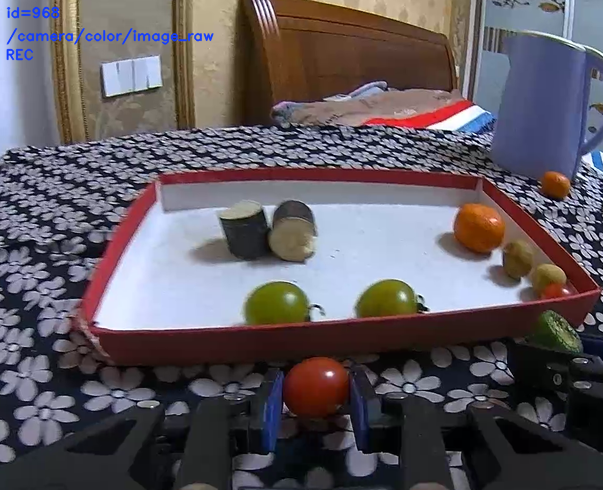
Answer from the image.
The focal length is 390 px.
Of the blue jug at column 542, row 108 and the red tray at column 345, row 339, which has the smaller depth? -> the red tray
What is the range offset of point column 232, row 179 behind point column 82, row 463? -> By about 0.285 m.
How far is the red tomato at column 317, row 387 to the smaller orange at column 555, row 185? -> roughly 0.483 m
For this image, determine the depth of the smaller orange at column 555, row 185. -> 0.449 m or so.
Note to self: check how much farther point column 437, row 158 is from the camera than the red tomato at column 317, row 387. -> Estimated 0.425 m.
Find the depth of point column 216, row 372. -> Its depth is about 0.195 m.
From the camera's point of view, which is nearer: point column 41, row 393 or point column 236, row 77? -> Point column 41, row 393 is closer to the camera.
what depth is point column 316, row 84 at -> Around 1.383 m.
